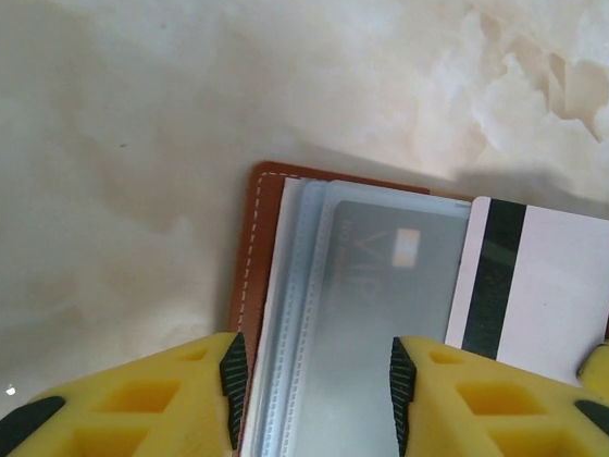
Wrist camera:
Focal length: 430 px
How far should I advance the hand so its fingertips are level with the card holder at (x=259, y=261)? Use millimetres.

25 millimeters

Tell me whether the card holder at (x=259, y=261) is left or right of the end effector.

Left

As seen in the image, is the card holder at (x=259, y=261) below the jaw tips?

No

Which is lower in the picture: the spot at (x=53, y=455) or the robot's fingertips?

The spot at (x=53, y=455)

